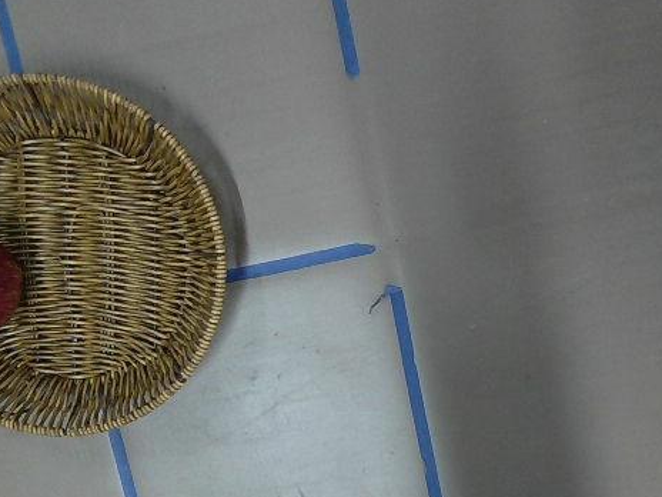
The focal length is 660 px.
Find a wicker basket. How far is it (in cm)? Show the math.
Pixel: (43, 163)
Opposite edges: (64, 77), (64, 434)
Size in pixels = 434 - 77 = 357 px
Real size ≈ 24.6 cm
Distance from the camera = focal length × real size / size in pixels = 660 × 24.6 / 357 = 45.5 cm
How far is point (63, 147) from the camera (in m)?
0.475
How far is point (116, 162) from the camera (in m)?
0.475
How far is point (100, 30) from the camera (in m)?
0.468
